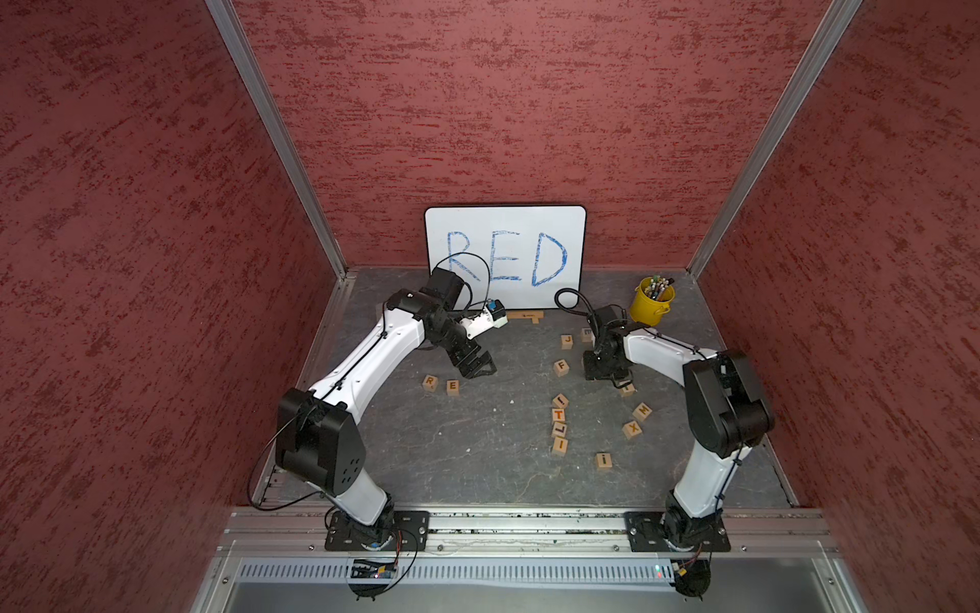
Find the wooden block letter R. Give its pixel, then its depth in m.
(430, 383), 0.941 m
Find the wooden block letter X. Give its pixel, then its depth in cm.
(630, 430), 87.0 cm
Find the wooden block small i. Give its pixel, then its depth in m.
(604, 460), 0.823 m
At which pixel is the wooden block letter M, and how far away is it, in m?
(642, 410), 0.898 m
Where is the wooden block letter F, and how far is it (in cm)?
(562, 368), 96.7 cm
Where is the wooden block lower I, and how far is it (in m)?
(561, 444), 0.844 m
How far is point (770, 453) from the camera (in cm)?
91.0
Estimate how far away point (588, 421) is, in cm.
91.1
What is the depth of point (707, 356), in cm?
54.5
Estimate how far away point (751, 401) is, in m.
0.513
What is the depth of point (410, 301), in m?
0.594
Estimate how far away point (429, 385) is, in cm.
93.6
